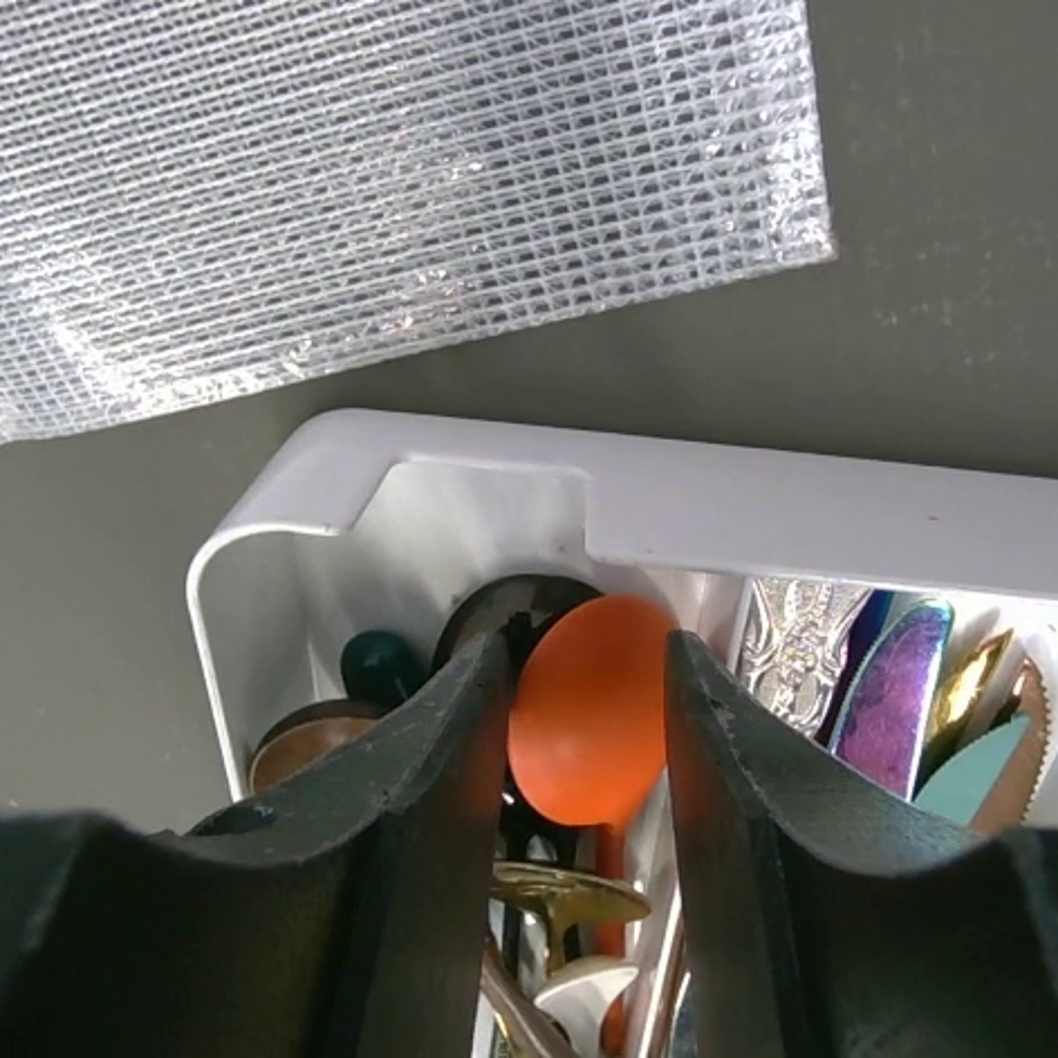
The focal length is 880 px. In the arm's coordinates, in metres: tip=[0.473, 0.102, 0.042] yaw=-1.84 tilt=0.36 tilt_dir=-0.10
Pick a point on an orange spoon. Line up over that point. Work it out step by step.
Orange spoon: pixel (586, 722)
Where the gripper would land: (586, 640)
Offset right in the image ≈ 0.001 m
Offset up in the image ≈ -0.011 m
Image right, in the arm's axes = (cos(yaw), sin(yaw)) = (cos(-1.84), sin(-1.84)) = (-0.266, -0.964)
Image up, in the arm's axes = (-sin(yaw), cos(yaw)) = (0.964, -0.266)
Move = offset right × image right + offset up × image up = 0.001 × (-0.266, -0.964) + (-0.011) × (0.964, -0.266) = (-0.011, 0.002) m
New position = tip + move = (0.473, 0.102) + (-0.011, 0.002) = (0.462, 0.104) m
Distance to move = √((-0.011)² + 0.002²) = 0.011 m
Lined up to begin with (within 0.02 m)? 0.011 < 0.02, so yes
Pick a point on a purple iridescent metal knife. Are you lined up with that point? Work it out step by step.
Purple iridescent metal knife: pixel (879, 734)
Where the gripper would land: (586, 640)
Offset right in the image ≈ 0.055 m
Offset up in the image ≈ -0.022 m
Image right, in the arm's axes = (cos(yaw), sin(yaw)) = (cos(-1.84), sin(-1.84)) = (-0.266, -0.964)
Image up, in the arm's axes = (-sin(yaw), cos(yaw)) = (0.964, -0.266)
Move = offset right × image right + offset up × image up = 0.055 × (-0.266, -0.964) + (-0.022) × (0.964, -0.266) = (-0.036, -0.047) m
New position = tip + move = (0.473, 0.102) + (-0.036, -0.047) = (0.437, 0.055) m
Distance to move = √((-0.036)² + (-0.047)²) = 0.059 m
Lined up (within 0.02 m)? 0.059 ≥ 0.02, so no
